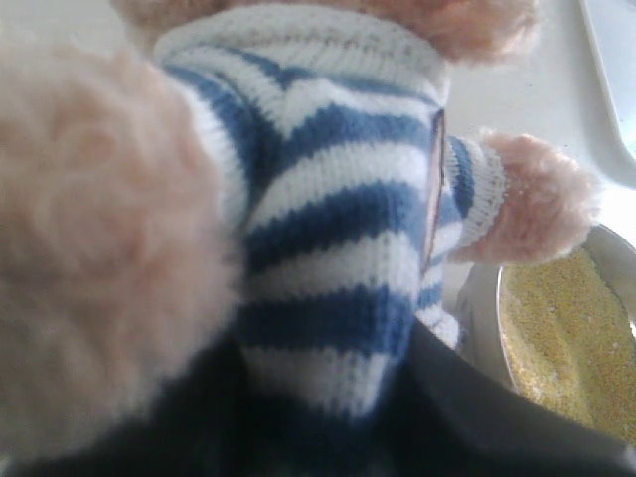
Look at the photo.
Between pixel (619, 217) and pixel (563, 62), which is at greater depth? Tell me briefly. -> pixel (563, 62)
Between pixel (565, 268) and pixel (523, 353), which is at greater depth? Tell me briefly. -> pixel (565, 268)
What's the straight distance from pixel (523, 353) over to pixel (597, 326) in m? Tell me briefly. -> ~0.064 m
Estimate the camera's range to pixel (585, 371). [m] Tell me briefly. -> I'd estimate 0.256 m.
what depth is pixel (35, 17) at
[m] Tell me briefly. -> About 0.255 m.
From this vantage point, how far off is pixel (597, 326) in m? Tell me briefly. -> Somewhere near 0.272 m.
